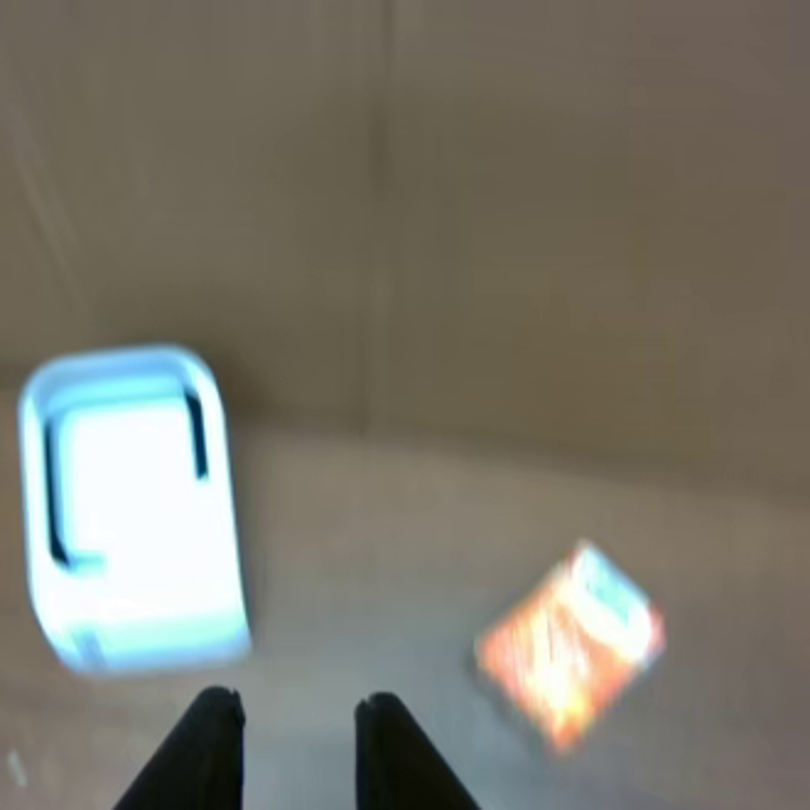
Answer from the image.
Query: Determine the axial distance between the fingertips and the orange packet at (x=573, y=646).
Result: About 0.228 meters, forward only.
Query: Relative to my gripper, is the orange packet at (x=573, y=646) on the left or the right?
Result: The orange packet at (x=573, y=646)? right.
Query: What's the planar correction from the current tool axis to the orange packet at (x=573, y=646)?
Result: Shift 0.124 meters to the right and 0.173 meters down.
